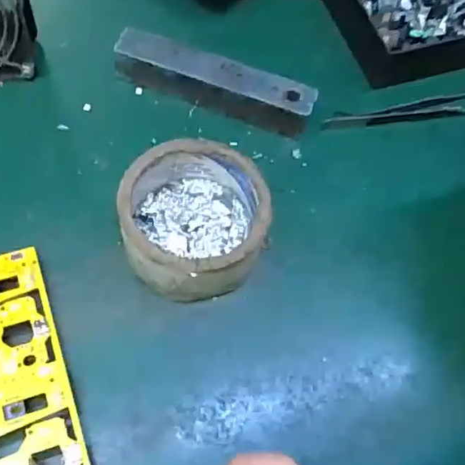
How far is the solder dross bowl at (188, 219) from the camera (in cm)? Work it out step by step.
Edge pixels: (194, 138), (194, 301)
True size ≈ 9.8 cm
Apparent size = 301 - 138 = 163 px
Focal length ≈ 550 px
Distance from the camera = focal length × true size / apparent size = 550 × 9.8 / 163 = 33.1 cm
